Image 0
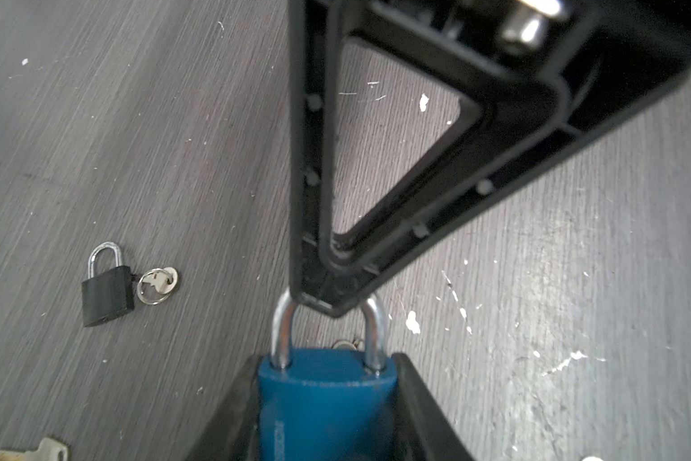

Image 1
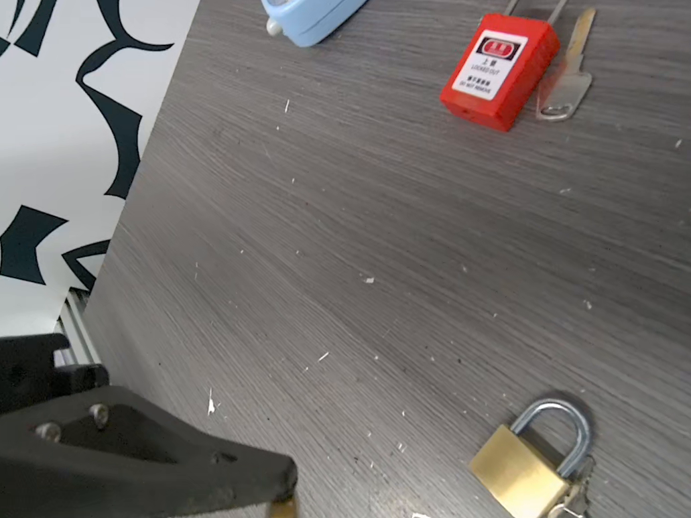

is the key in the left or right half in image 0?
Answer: Left
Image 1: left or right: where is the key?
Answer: Right
